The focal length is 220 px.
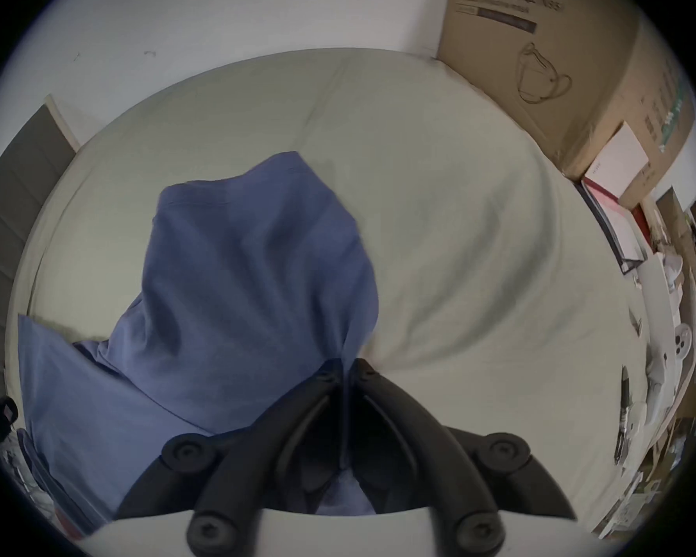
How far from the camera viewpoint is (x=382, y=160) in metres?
0.175

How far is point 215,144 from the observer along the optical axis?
0.614 feet

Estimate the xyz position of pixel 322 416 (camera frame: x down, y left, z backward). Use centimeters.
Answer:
(5.0, 0.9, -7.0)

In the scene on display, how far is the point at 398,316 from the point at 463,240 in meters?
0.076

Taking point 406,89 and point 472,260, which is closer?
point 472,260

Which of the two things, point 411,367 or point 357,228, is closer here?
point 411,367

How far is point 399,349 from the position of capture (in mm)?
116

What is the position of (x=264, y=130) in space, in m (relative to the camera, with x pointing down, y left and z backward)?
(-0.159, 0.090, -0.194)

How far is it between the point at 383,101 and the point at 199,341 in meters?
0.324

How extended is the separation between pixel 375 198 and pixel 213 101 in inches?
13.96

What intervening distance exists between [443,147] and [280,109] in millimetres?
200

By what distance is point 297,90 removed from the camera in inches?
9.52

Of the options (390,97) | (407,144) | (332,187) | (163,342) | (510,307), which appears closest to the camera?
(163,342)

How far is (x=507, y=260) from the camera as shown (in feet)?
0.461

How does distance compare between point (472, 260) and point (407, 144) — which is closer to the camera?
point (472, 260)

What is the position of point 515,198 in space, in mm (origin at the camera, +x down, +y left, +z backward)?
(-76, -165, -169)

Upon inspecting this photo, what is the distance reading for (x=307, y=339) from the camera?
0.115 metres

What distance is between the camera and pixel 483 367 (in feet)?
0.368

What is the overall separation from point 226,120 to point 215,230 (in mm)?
200

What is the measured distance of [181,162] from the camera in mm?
178

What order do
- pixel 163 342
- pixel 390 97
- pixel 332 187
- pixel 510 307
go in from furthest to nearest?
pixel 390 97, pixel 332 187, pixel 510 307, pixel 163 342

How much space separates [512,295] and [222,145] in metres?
0.301

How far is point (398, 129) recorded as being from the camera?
199mm
